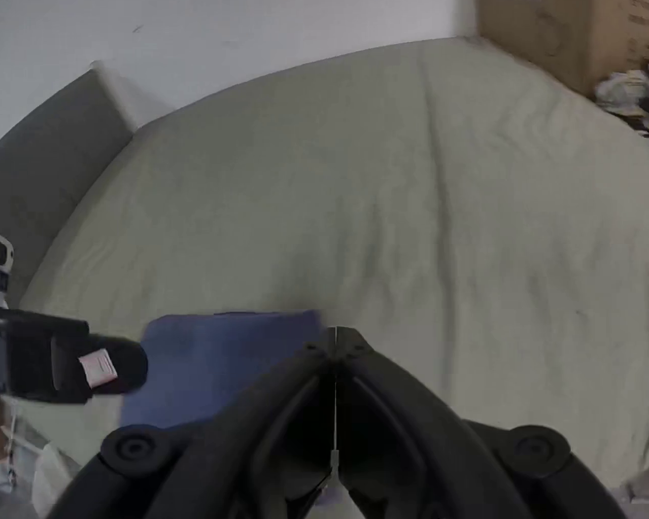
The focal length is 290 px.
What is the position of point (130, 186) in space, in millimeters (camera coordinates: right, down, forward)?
(-508, -170, 627)

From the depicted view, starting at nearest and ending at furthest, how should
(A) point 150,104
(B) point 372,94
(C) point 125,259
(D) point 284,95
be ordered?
1. (C) point 125,259
2. (B) point 372,94
3. (D) point 284,95
4. (A) point 150,104

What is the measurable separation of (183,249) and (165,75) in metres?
0.940

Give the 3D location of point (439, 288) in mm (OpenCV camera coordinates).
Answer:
(112, 31, 269)

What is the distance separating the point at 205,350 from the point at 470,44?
1.051 meters

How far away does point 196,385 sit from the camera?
26.7 cm

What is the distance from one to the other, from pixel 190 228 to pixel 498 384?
1.494 ft

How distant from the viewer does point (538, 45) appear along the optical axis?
46.1cm

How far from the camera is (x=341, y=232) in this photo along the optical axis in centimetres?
34.6

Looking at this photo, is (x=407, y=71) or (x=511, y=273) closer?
(x=511, y=273)

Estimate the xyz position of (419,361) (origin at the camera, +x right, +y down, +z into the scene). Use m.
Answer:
(0.081, 0.091, 0.236)

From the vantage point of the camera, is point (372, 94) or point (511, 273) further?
point (372, 94)

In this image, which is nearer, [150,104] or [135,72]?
[135,72]

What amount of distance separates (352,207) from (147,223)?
394 millimetres

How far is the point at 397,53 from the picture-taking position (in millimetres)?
721

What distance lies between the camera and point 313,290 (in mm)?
309

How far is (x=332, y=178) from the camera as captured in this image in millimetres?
411

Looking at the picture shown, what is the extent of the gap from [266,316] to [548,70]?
83.2 centimetres

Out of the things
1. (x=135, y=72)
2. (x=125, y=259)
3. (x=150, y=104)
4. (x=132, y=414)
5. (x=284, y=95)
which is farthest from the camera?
(x=150, y=104)

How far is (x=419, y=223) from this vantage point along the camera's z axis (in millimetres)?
322

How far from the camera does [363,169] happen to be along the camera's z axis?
16.00 inches

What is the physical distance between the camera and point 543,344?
0.204 m

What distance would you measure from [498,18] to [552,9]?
0.295 m
